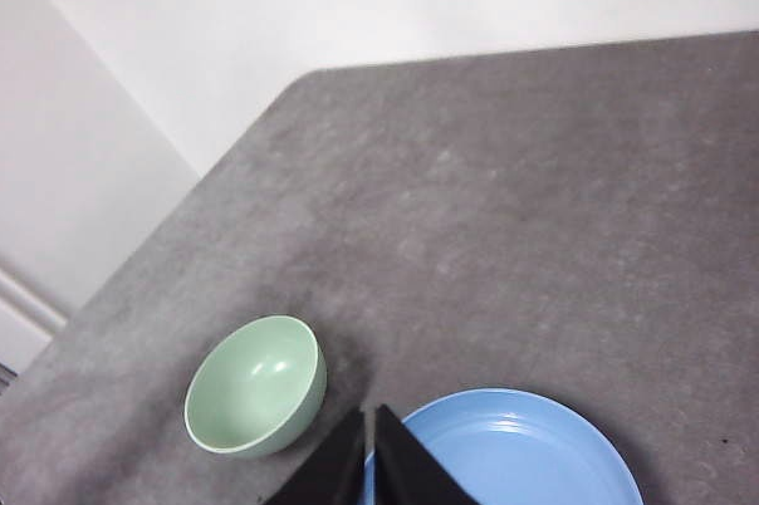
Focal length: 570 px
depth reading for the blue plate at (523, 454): 40.4 cm.
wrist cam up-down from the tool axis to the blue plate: Down by 18.3 cm.
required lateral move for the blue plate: Right.
